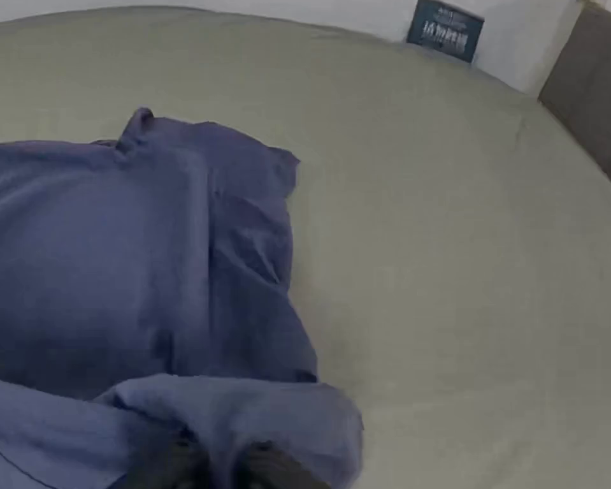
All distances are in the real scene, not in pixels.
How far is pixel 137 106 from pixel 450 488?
1.609 feet

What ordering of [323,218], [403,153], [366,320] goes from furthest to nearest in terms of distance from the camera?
[403,153], [323,218], [366,320]

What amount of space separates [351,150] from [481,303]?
212mm

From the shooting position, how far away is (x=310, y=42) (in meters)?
0.606

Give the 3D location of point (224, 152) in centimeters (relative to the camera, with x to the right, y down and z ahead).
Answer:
(-6.7, -8.0, 29.9)

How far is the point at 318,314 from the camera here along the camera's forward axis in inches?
10.60

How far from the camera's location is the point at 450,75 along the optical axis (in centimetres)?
65.2

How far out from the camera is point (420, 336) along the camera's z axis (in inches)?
10.91

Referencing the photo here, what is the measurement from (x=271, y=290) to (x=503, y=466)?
0.756ft

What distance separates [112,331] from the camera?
0.213 metres

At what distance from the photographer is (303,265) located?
0.962 feet

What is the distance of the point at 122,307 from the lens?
0.224m

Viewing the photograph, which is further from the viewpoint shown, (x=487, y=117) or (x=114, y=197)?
(x=487, y=117)

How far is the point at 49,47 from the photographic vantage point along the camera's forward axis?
470mm

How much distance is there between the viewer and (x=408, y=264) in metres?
0.319

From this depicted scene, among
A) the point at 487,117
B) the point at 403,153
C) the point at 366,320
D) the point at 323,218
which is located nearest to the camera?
the point at 366,320

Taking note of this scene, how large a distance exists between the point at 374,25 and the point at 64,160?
74.0cm

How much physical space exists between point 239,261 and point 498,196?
34.0 centimetres

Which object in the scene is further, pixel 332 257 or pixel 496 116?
pixel 496 116

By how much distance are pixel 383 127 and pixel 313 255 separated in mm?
241

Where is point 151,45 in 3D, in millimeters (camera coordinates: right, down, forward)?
(-237, -335, 504)

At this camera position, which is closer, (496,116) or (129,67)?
(129,67)

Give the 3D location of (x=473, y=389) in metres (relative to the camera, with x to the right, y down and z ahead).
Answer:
(0.139, 0.111, 0.259)
